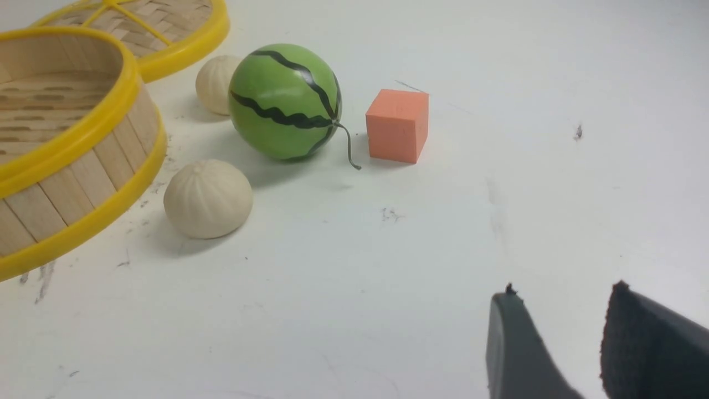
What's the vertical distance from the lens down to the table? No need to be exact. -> 221 millimeters
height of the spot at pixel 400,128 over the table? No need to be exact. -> 27 millimeters
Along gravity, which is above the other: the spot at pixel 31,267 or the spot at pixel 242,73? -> the spot at pixel 242,73
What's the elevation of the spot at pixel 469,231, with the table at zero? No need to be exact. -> 0 millimeters
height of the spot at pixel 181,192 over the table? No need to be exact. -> 34 millimeters
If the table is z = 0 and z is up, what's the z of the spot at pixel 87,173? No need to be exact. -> 41 millimeters
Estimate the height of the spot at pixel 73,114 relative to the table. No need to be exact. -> 30 millimeters
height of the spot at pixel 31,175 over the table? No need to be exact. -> 58 millimeters
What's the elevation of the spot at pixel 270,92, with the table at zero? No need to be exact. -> 62 millimeters
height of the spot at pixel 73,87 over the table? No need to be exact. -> 31 millimeters
